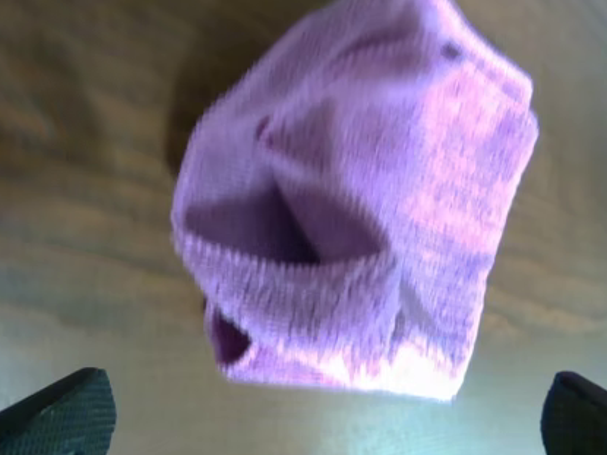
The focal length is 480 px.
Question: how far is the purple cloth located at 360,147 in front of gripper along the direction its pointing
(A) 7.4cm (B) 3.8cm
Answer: (A)

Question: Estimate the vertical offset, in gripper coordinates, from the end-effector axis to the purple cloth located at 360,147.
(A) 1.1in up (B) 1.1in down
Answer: (A)

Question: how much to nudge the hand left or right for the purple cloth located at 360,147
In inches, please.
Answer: 0.5in right.

